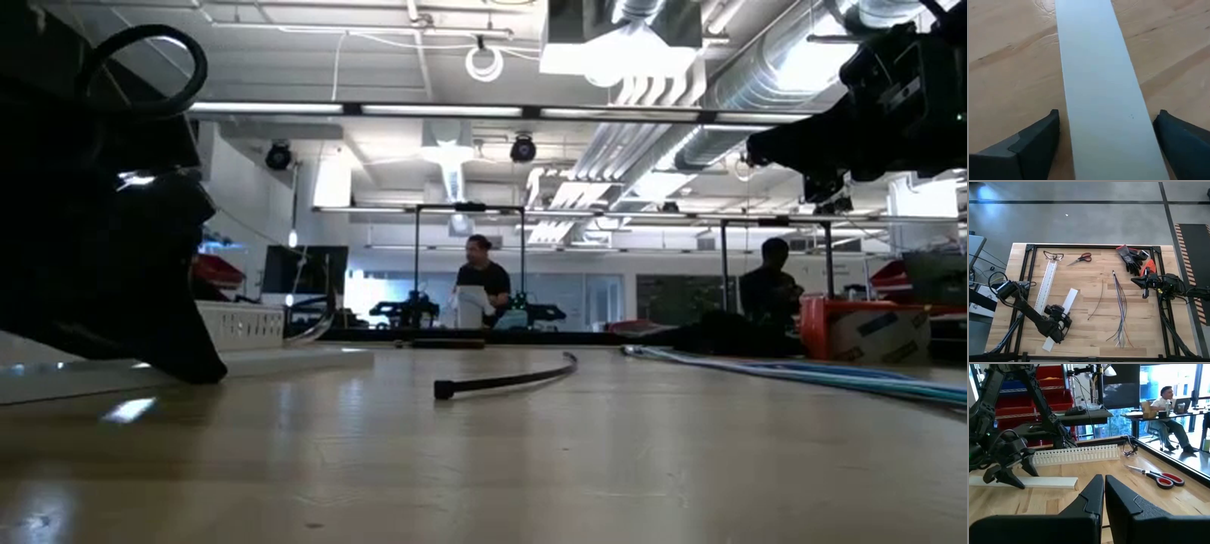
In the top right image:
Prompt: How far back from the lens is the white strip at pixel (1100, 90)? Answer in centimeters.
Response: 10.5 cm.

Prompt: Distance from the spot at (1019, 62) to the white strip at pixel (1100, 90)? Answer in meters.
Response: 0.064 m.

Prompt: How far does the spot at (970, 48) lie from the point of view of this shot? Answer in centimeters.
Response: 12.8 cm.

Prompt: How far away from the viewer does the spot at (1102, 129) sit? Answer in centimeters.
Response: 9.5 cm.

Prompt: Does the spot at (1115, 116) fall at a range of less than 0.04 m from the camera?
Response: No.

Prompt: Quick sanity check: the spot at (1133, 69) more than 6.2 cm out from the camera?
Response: Yes.

